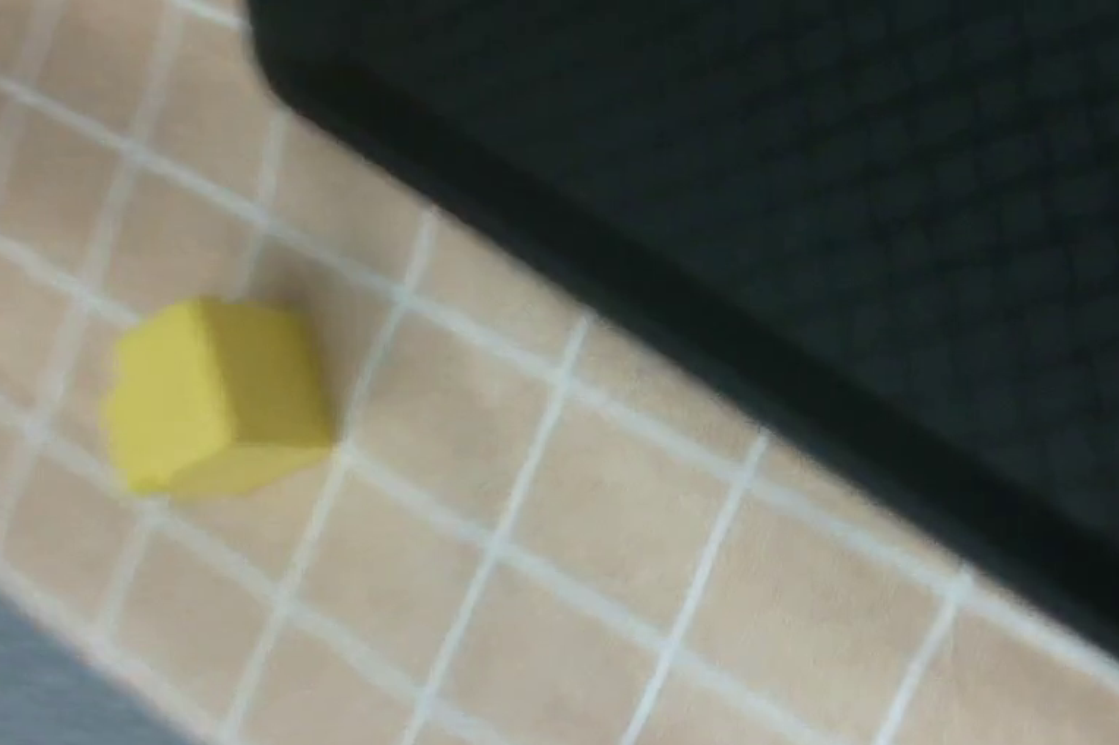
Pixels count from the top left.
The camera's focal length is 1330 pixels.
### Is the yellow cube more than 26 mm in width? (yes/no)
Yes.

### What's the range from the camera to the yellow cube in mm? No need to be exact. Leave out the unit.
298

